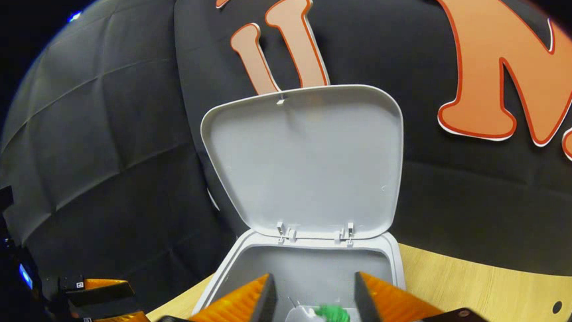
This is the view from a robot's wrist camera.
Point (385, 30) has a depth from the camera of 22.8 cm.
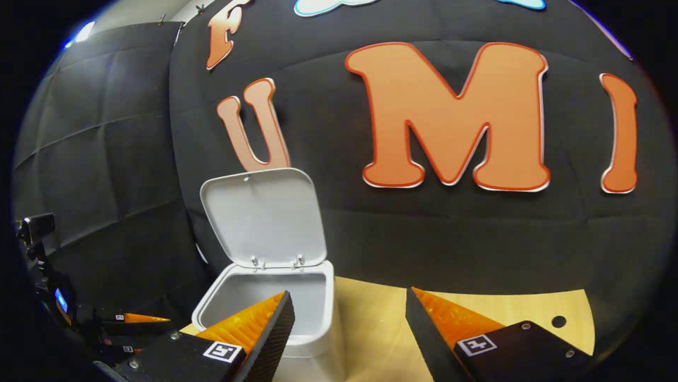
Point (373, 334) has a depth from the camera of 45.0 cm.
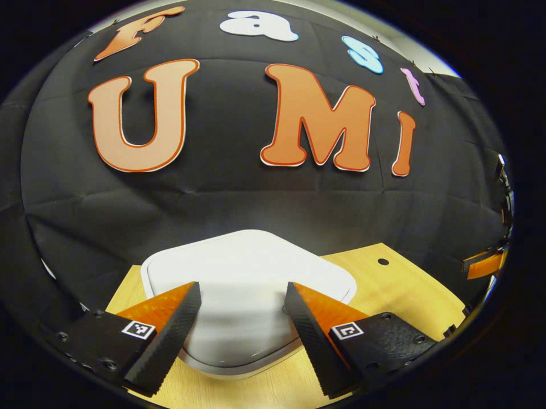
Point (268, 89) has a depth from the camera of 35.6 cm.
